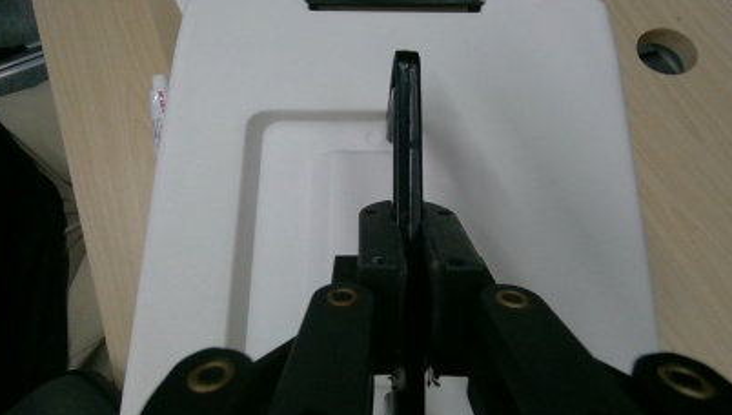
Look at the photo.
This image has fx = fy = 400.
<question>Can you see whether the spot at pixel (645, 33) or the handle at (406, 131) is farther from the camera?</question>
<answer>It would be the spot at pixel (645, 33).</answer>
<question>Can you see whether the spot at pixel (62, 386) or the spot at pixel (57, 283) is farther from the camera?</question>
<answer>It would be the spot at pixel (57, 283).</answer>
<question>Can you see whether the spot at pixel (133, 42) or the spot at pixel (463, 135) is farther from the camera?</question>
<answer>It would be the spot at pixel (133, 42).</answer>
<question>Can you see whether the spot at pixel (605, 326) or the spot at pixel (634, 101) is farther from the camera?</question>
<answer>It would be the spot at pixel (634, 101).</answer>
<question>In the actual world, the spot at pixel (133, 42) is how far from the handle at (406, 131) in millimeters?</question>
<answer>About 395 mm apart.</answer>
